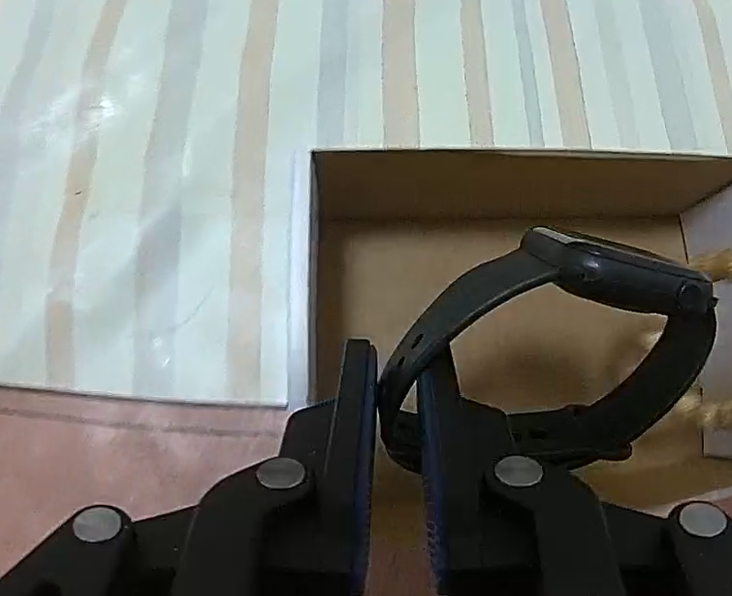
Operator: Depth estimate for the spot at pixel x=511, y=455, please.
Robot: 0.083m
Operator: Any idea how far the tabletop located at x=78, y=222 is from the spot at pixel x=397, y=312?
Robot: 0.139m
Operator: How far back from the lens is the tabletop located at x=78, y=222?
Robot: 0.231m
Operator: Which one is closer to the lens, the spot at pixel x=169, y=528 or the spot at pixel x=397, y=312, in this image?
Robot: the spot at pixel x=169, y=528
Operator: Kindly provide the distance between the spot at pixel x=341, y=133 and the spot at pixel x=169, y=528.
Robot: 0.196m
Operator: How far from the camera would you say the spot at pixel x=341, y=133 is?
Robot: 0.244m
